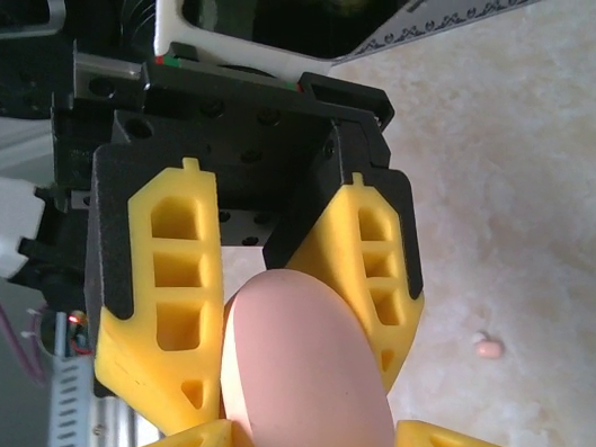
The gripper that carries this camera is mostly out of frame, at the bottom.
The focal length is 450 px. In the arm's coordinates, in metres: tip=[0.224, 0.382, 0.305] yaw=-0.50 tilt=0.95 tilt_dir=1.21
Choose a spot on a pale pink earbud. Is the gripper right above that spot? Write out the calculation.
Pale pink earbud: pixel (489, 349)
Where the gripper would land: (319, 442)
Gap right in the image ≈ 0.096 m
Gap up in the image ≈ 0.107 m
Image right, in the arm's axes = (cos(yaw), sin(yaw)) = (cos(-0.50), sin(-0.50)) = (0.878, -0.479)
Image up, in the arm's axes = (-sin(yaw), cos(yaw)) = (0.479, 0.878)
Move = gap right × image right + gap up × image up = 0.096 × (0.878, -0.479) + 0.107 × (0.479, 0.878) = (0.136, 0.048) m
Target = tip + move = (0.224, 0.382) + (0.136, 0.048) = (0.360, 0.430) m
Length of the move = √(0.136² + 0.048²) = 0.144 m
Lined up (within 0.02 m)? 0.144 ≥ 0.02, so no
